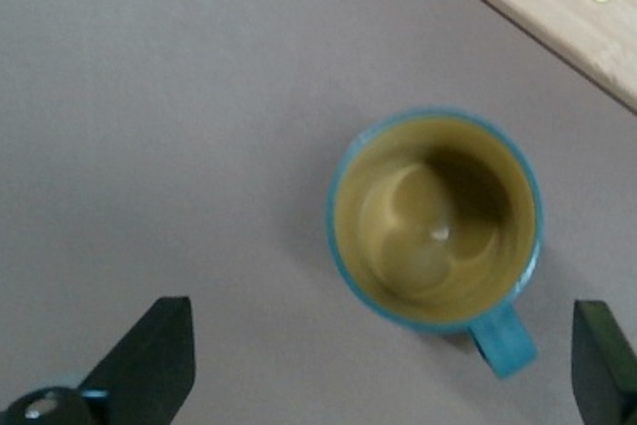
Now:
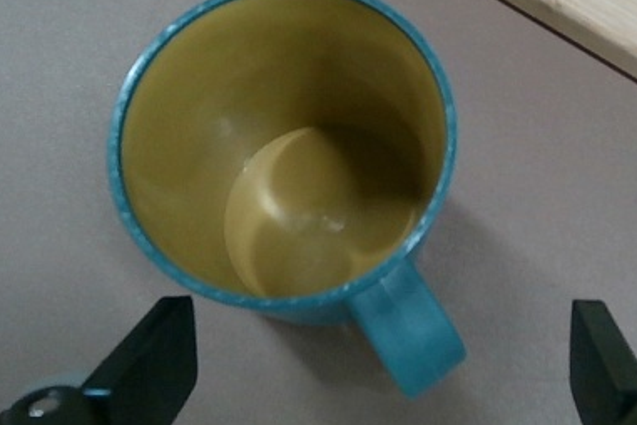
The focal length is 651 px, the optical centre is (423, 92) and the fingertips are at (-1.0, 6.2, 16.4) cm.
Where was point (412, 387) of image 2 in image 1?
[503, 374]
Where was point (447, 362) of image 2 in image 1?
[525, 361]
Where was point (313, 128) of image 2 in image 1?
[423, 163]
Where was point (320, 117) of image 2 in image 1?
[428, 157]
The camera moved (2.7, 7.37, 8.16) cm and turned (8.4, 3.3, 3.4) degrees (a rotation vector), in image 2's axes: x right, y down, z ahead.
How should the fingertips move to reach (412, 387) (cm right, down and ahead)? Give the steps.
Same point in image 1: (503, 374)
Lens distortion: small
Without the rotation = (503, 374) rotated by (-8.4, -3.3, -3.4) degrees = (491, 489)
Parallax in y = 489 - 387 = 102 px
Pixels from centre = 489 - 92 = 397 px
Depth = (focal length · move down - pixels from centre · move ahead) / parallax = (651 · 7.37 - 397 · 8.16) / 102 = (4797.87 - 3239.52) / 102 = 1558.35 / 102 = 15.3 cm
Right of the camera = (x - centre x) · depth / focal length = (412 - 423) · 15.3 / 651 = -0.3 cm
Down from the camera = (y - centre y) · depth / focal length = (387 - 92) · 15.3 / 651 = 6.9 cm
From the fingertips = (right, down, depth) - fingertips = (-0.3, 6.9, 15.3) - (-1.0, 6.2, 16.4) = (0.7, 0.7, -1.1) cm
Would the fingertips close on that exact spot? yes
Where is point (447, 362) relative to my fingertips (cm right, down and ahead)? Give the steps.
Same point in image 1: (525, 361)
Lens distortion: small
Without the rotation = (525, 361) rotated by (-8.4, -3.3, -3.4) degrees = (513, 472)
Parallax in y = 472 - 362 = 110 px
Pixels from centre = 472 - 92 = 380 px
Depth = (focal length · move down - pixels from centre · move ahead) / parallax = (651 · 7.37 - 380 · 8.16) / 110 = (4797.87 - 3100.8) / 110 = 1697.07 / 110 = 15.4 cm
Right of the camera = (x - centre x) · depth / focal length = (447 - 423) · 15.4 / 651 = 0.6 cm
Down from the camera = (y - centre y) · depth / focal length = (362 - 92) · 15.4 / 651 = 6.4 cm
From the fingertips = (right, down, depth) - fingertips = (0.6, 6.4, 15.4) - (-1.0, 6.2, 16.4) = (1.6, 0.2, -1.0) cm
Would the fingertips close on that exact spot? yes
